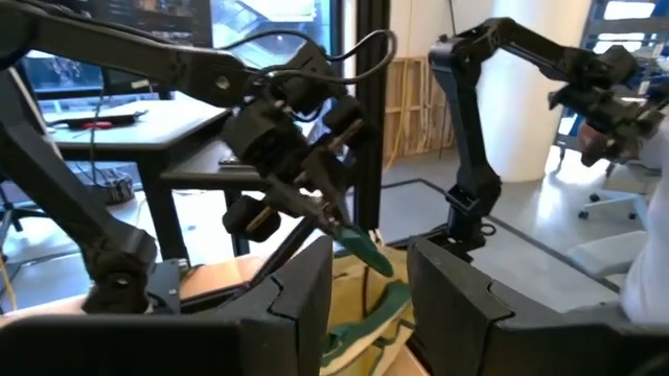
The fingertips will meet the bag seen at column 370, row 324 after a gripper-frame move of 23 millimetres to the right, 195 millimetres down and 187 millimetres forward.
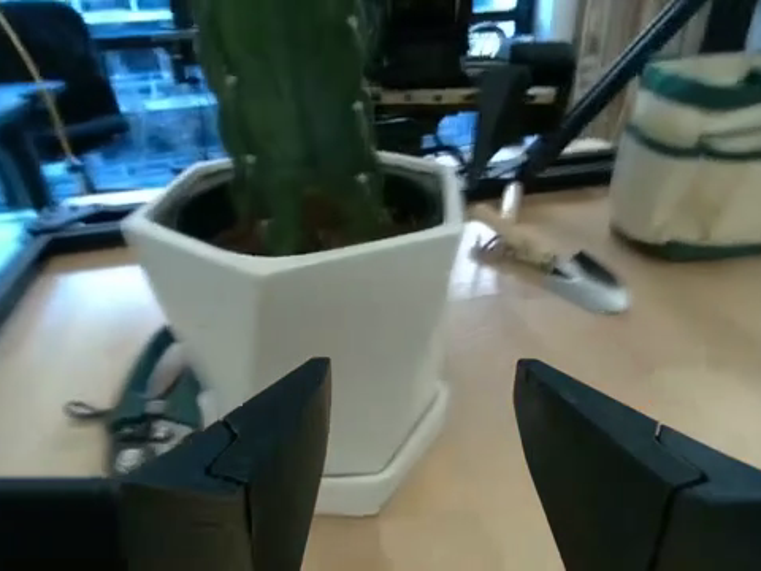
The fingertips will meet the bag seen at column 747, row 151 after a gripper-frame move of 262 millimetres to the right, 24 millimetres up and 289 millimetres forward.
